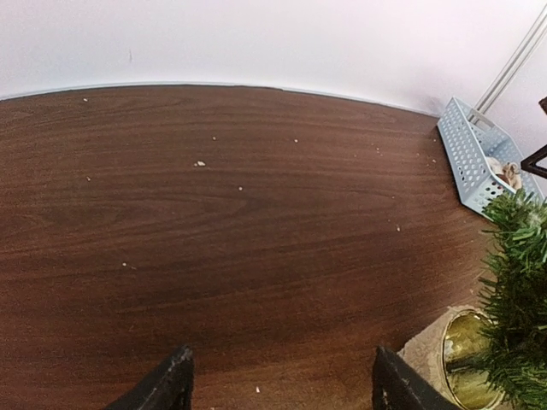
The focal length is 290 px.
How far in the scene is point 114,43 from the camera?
328 mm

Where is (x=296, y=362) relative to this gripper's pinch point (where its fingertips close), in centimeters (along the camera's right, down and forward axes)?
(1.2, 7.0, 12.4)

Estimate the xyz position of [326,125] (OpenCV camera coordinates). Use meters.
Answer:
(0.070, -0.138, 0.428)

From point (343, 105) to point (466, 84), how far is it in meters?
0.414

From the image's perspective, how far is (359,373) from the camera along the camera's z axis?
0.734 ft

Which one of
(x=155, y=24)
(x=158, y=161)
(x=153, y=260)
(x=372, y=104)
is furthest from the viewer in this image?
(x=372, y=104)

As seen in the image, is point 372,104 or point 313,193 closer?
point 313,193

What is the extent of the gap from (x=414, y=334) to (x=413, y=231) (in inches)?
5.51

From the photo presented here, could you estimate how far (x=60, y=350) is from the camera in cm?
16.3

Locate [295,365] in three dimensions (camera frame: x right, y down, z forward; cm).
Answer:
(1.2, 12.5, 21.6)

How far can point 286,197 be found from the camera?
1.045 feet

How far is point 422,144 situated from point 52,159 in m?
0.594

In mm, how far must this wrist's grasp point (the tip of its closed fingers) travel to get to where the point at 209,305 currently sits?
148

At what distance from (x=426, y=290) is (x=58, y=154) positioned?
45.9 cm

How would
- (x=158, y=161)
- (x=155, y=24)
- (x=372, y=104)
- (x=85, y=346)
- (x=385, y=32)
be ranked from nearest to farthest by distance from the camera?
(x=85, y=346)
(x=158, y=161)
(x=155, y=24)
(x=385, y=32)
(x=372, y=104)

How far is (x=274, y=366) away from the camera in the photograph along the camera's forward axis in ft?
0.694

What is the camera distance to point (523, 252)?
0.396 ft

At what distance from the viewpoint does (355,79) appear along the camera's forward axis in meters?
0.518

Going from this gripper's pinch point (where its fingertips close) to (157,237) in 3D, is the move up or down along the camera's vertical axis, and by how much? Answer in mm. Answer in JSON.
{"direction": "up", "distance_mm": 32}

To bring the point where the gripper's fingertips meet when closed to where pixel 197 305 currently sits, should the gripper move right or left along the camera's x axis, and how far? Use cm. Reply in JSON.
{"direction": "left", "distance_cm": 7.0}

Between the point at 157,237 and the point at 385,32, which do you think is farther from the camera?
the point at 385,32

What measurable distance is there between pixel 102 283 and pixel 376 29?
558 millimetres

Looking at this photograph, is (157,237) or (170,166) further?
(170,166)

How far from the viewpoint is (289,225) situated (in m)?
0.298

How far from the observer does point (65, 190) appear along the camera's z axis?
0.790 feet

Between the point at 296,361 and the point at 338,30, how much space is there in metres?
0.490

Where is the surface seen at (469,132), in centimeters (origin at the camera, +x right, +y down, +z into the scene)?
(34.7, -14.9, 43.6)
